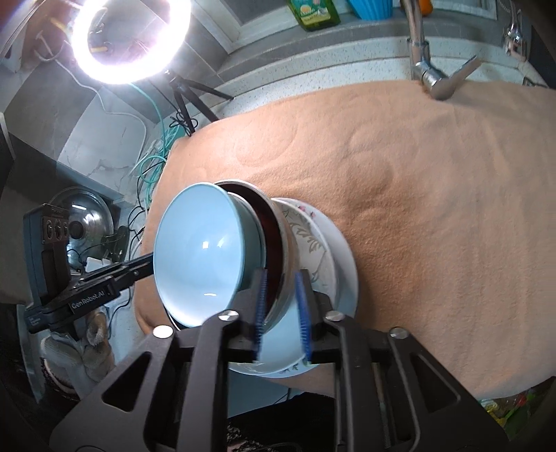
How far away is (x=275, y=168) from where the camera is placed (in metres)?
0.294

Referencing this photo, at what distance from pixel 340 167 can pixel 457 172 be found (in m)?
0.147

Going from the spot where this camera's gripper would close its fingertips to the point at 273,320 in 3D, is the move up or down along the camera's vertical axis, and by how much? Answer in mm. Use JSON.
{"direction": "down", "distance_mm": 30}

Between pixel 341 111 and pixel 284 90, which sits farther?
pixel 284 90

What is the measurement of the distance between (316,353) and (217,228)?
12.0 cm

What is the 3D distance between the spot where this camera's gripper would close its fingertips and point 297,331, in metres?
0.070

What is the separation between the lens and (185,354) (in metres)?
0.063

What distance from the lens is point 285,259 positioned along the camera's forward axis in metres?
0.132

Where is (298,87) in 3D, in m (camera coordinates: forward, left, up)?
(0.398, -0.043, 0.287)

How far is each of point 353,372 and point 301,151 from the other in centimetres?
27.3

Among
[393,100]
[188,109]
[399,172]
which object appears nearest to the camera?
[399,172]

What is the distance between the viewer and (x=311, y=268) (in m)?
0.198

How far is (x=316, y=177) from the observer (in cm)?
25.8

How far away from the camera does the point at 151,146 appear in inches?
20.53

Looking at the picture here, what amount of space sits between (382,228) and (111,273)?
26.6 centimetres

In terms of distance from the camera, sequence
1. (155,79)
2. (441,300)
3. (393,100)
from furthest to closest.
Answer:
(155,79)
(393,100)
(441,300)

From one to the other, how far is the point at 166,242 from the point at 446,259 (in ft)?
0.870

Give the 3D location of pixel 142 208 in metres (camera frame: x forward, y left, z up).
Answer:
(0.544, 0.403, 0.035)

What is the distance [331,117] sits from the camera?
0.281 m

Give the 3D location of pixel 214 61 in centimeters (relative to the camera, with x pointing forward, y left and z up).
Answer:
(42.8, 16.9, 41.6)

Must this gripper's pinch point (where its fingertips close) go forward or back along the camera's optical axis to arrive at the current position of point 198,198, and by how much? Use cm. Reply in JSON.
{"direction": "forward", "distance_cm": 2.9}

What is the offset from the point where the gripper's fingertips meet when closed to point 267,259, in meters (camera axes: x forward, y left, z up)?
(0.005, 0.009, 0.012)

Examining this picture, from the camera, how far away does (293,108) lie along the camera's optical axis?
0.325 meters

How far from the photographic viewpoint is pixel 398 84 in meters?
0.242

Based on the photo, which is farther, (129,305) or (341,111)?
(129,305)

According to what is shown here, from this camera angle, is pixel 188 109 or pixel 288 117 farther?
pixel 188 109

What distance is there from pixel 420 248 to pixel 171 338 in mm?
214
